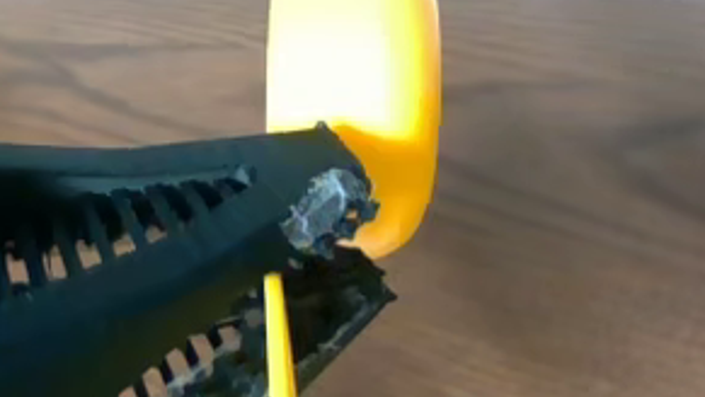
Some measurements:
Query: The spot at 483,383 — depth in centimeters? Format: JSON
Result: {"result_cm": 35.7}
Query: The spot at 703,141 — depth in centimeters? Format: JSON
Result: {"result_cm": 38.9}
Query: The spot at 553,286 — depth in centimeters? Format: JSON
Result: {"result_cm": 37.2}
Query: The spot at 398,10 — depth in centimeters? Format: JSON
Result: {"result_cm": 13.7}
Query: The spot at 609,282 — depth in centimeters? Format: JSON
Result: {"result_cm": 36.5}
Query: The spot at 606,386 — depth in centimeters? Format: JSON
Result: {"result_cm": 34.1}
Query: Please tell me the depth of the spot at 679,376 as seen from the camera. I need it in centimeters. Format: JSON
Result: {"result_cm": 33.5}
